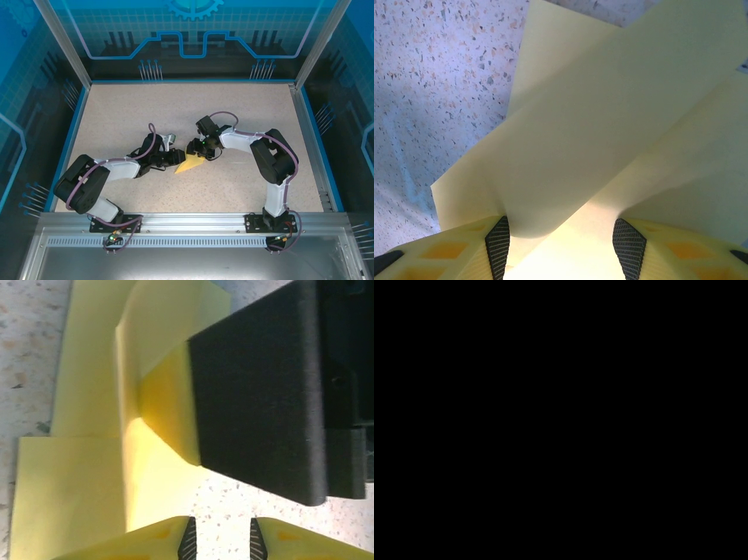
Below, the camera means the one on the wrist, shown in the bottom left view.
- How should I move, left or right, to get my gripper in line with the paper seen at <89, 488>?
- Left.
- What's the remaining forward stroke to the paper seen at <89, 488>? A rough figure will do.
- 3 centimetres.
